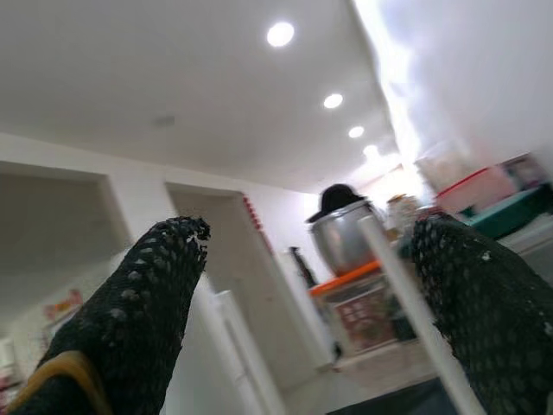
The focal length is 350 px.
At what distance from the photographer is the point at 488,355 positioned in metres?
0.07

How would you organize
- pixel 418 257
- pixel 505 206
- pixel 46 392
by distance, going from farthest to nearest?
pixel 505 206, pixel 418 257, pixel 46 392

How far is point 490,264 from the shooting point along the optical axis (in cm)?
7.0

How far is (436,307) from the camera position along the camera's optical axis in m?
0.09

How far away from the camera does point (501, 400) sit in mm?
65

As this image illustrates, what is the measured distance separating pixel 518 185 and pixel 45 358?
110.2cm

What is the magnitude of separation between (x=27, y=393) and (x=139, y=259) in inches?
1.06

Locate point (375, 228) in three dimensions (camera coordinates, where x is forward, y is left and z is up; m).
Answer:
(0.621, -0.172, -0.043)

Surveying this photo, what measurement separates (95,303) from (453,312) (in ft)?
0.24

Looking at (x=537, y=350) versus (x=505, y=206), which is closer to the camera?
(x=537, y=350)

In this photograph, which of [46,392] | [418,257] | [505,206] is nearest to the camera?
[46,392]

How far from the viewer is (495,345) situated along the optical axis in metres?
0.07

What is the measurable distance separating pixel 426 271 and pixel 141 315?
68 millimetres

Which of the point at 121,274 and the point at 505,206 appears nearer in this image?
the point at 121,274

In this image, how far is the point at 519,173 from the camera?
0.93 meters

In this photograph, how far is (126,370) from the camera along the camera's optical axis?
6.1 centimetres

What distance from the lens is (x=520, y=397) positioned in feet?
0.20

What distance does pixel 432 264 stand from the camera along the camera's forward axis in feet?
0.28

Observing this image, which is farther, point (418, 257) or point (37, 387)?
point (418, 257)

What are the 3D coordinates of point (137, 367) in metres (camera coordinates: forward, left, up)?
(0.062, 0.025, -0.029)

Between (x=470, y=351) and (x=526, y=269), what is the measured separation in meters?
0.02

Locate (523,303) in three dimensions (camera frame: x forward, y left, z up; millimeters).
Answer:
(62, -43, -17)

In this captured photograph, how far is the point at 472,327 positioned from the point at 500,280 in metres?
0.01
